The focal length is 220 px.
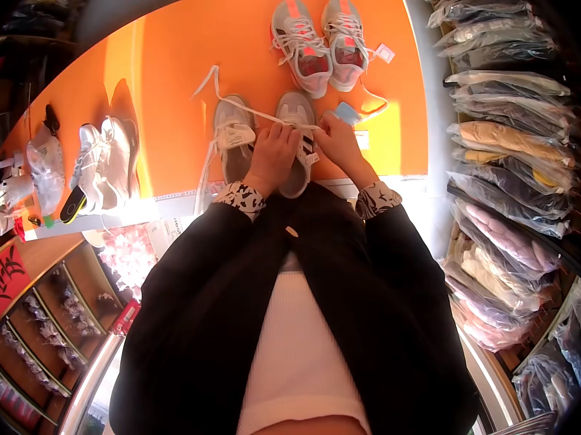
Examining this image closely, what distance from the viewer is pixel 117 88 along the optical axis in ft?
1.350

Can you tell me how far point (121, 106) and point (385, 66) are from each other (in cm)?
72.8

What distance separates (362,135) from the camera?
50.9 cm

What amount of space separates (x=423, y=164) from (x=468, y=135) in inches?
36.35

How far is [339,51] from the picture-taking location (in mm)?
396

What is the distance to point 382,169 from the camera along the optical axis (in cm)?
54.4

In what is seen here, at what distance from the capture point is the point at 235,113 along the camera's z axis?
0.428 metres

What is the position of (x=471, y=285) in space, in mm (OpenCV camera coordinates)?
(1230, 446, 1078)

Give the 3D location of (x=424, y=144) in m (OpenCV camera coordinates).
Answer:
(0.374, -0.204, 0.512)

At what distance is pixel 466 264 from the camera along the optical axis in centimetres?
121.8

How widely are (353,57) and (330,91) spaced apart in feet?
0.346

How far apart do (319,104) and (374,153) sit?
0.186 metres

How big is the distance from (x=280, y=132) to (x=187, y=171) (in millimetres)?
284

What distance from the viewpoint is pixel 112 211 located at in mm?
451

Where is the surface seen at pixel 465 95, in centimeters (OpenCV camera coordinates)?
(106.4, -74.2, 87.1)

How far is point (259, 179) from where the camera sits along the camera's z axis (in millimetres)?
391

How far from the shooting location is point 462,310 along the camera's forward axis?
1.153 metres

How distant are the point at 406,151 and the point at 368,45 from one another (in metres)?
0.310
